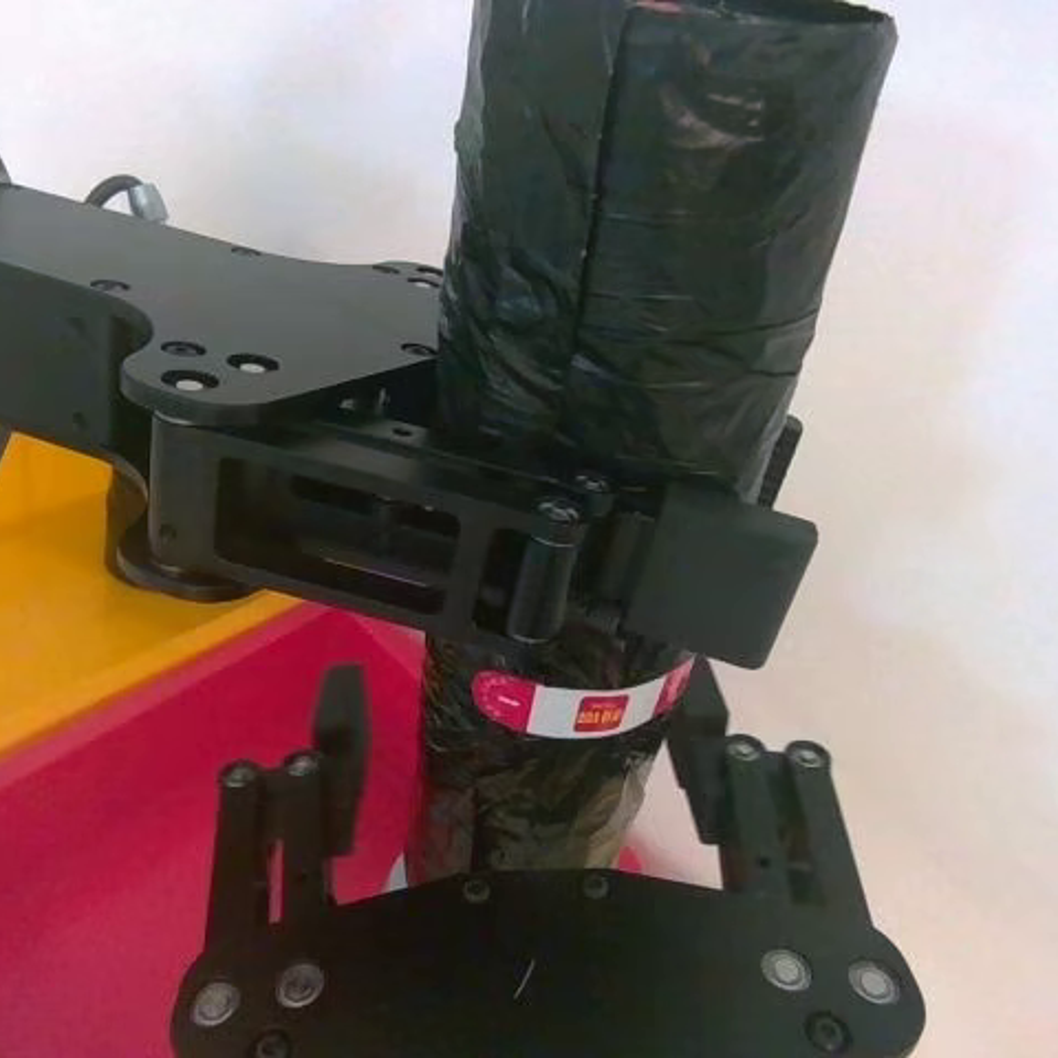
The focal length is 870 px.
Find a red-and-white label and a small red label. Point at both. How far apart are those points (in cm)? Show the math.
Red-and-white label: pixel (530, 706), depth ≈ 12.3 cm
Small red label: pixel (602, 710), depth ≈ 12.3 cm
Difference across the image ≈ 1.0 cm
Depth difference = 12.3 − 12.3 = 0.0 cm
Straight-line distance = √(difference across the image² + depth difference²) = √(1.0² + 0.0²) = 1.0 cm
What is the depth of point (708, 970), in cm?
8.9
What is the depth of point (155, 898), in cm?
32.9
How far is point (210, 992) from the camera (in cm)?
8.7
